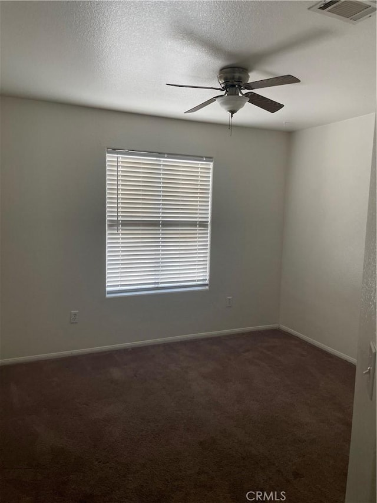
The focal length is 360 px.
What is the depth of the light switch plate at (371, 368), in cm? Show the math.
Edges: (374, 344), (370, 400)
True size ≈ 17.8 cm
Size in pixels = √((374 − 370)² + (400 − 344)²) = 56 px
Distance = focal length × true size / size in pixels = 360 × 17.8 / 56 = 114.4 cm
